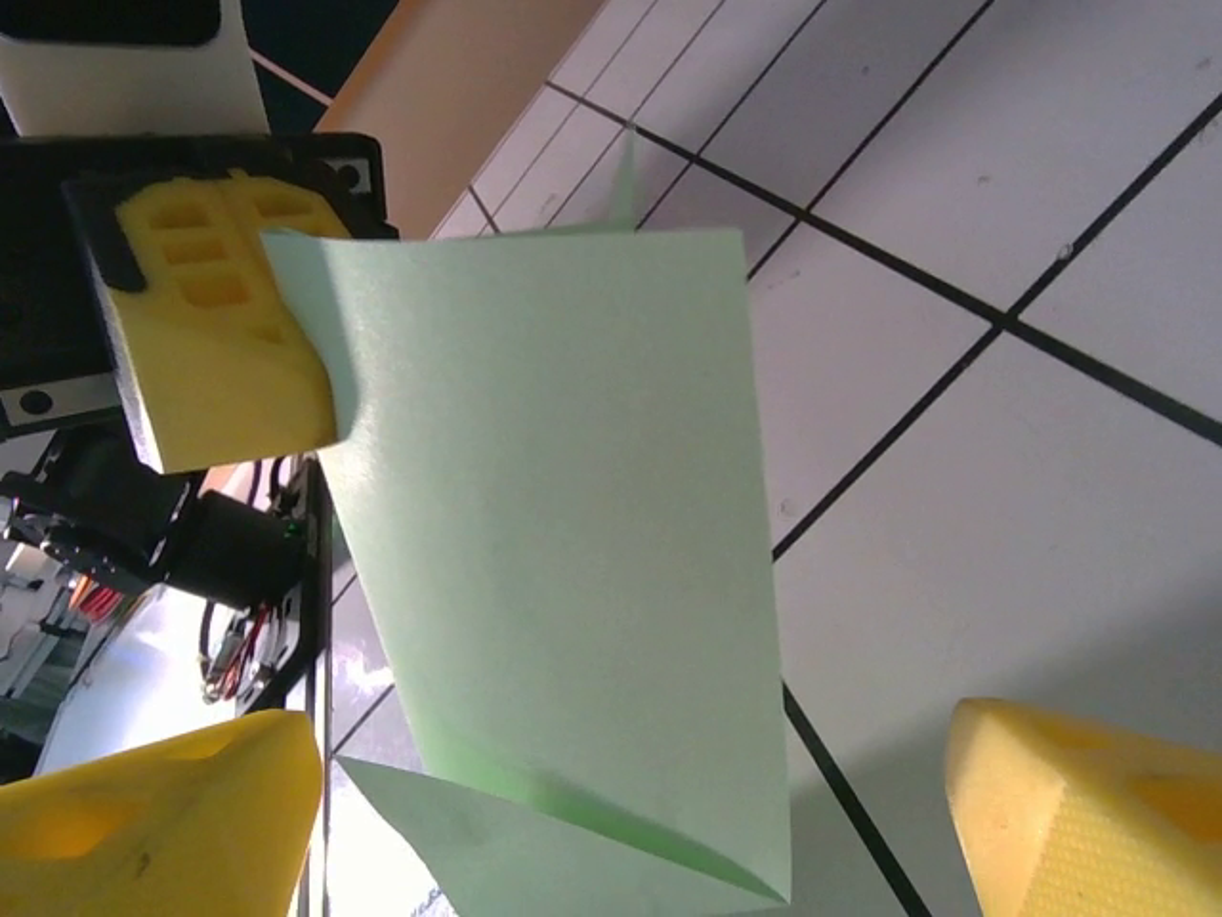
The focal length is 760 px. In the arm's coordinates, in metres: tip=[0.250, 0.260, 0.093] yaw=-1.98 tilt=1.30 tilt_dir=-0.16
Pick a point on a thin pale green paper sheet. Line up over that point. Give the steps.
Thin pale green paper sheet: pixel (545, 478)
Spot straight below the gripper: (938, 876)
Gap right in the picture ≈ 0.008 m, ignoring height (the point only appears left of the landing spot because of the viewpoint)
Gap up in the picture ≈ 0.024 m
Picture right, in the arm's axes = (cos(yaw), sin(yaw)) = (cos(-1.98), sin(-1.98)) = (-0.398, -0.917)
Picture up, in the arm's axes = (-sin(yaw), cos(yaw)) = (0.917, -0.398)
Move = gap right × picture right + gap up × picture up = 0.008 × (-0.398, -0.917) + 0.024 × (0.917, -0.398) = (0.019, -0.017) m
Target = tip + move = (0.250, 0.260) + (0.019, -0.017) = (0.269, 0.243) m
Distance to move = √(0.019² + (-0.017)²) = 0.025 m
Lined up already (within 0.02 m)? 0.025 ≥ 0.02, so no
